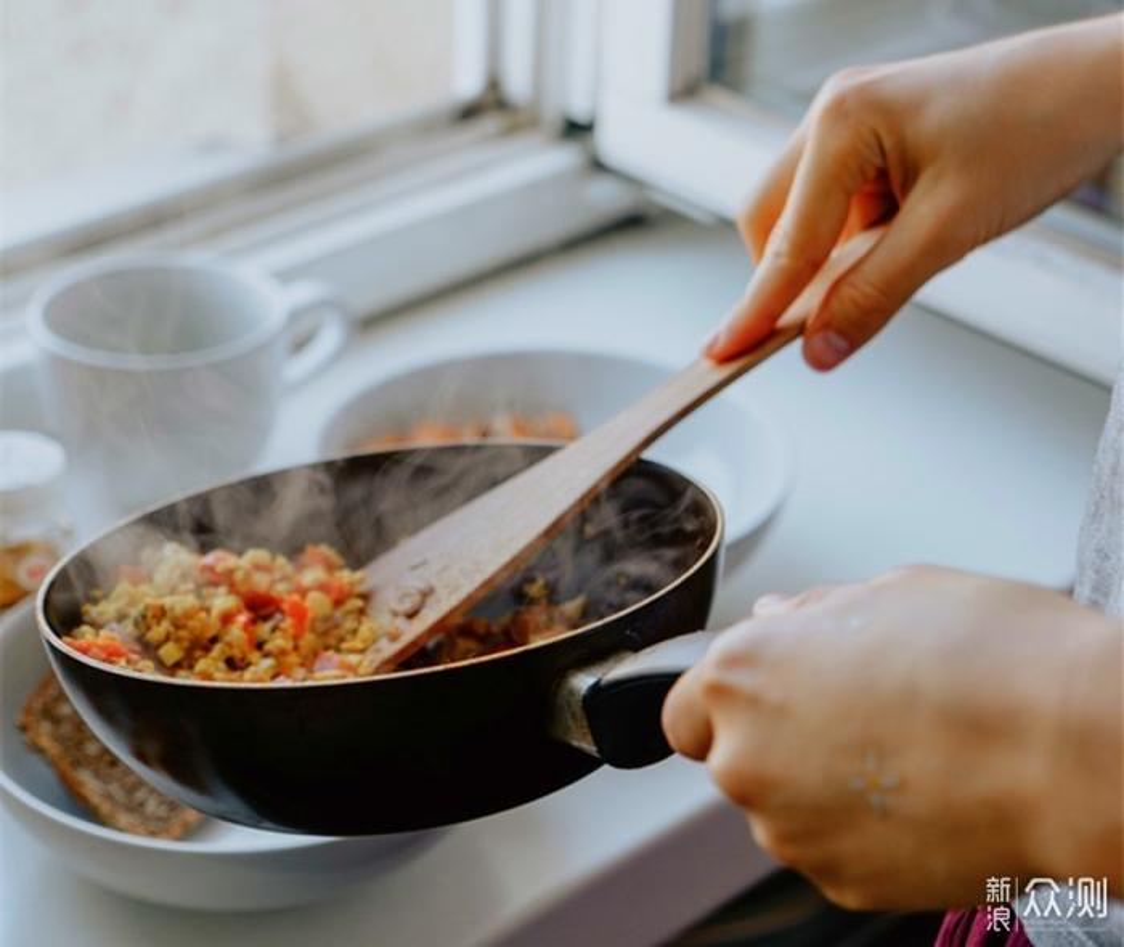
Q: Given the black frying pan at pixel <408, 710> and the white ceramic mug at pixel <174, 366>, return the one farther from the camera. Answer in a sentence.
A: I'd go with the white ceramic mug.
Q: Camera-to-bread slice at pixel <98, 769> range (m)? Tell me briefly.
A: 0.890 m.
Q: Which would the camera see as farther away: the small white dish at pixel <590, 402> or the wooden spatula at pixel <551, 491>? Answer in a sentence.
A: The small white dish is farther.
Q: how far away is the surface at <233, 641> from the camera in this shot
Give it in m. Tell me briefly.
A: Close to 0.838 m.
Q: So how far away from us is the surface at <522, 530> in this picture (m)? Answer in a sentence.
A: I'd estimate 0.845 m.
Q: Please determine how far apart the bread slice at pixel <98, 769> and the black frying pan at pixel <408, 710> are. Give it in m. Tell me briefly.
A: Best guess: 0.182 m.
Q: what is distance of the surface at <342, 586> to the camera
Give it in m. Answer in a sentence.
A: I'd estimate 0.875 m.
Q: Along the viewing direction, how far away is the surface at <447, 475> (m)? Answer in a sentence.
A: I'd estimate 0.910 m.
